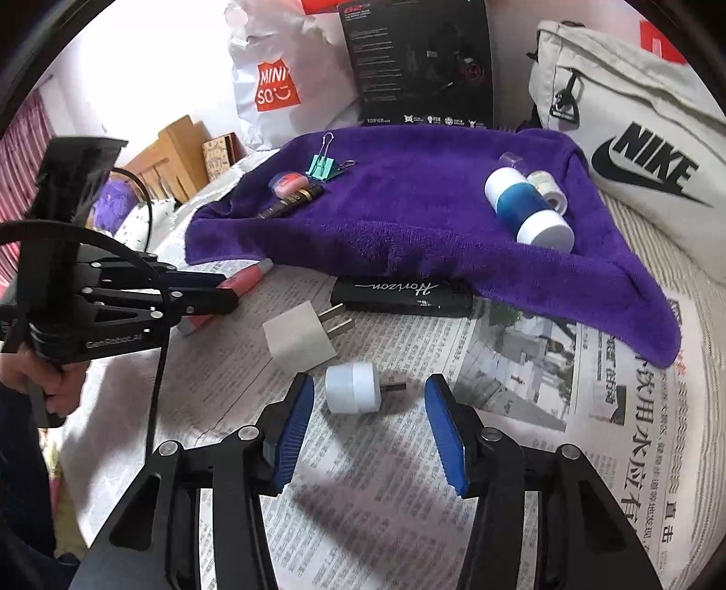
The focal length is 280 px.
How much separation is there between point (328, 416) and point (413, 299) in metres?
0.074

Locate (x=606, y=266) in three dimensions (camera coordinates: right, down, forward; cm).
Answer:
(12.0, -2.1, 10.2)

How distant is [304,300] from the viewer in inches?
6.94

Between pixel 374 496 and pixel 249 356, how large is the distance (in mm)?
106

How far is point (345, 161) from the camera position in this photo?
0.299 meters

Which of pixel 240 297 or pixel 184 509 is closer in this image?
pixel 184 509

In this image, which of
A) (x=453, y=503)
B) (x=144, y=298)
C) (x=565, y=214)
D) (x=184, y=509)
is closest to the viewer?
(x=184, y=509)

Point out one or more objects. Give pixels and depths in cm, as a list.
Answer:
- white charger plug [297, 338]: 12.9 cm
- pen [247, 278]: 18.8 cm
- small white USB light [352, 388]: 11.1 cm
- tape roll [551, 191]: 15.9 cm
- black Horizon case [399, 295]: 15.0 cm

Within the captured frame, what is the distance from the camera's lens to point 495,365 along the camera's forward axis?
0.126 m

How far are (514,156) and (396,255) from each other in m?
0.169

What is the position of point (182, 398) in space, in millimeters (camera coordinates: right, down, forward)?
(-115, 55, 138)

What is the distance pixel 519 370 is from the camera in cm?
12.1

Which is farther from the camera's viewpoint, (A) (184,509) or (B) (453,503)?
(B) (453,503)

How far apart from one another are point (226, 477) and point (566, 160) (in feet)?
1.055

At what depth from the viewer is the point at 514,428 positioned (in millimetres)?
104

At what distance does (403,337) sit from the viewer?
0.146 meters

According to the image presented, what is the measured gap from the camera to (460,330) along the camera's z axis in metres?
0.142

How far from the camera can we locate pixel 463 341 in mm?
138
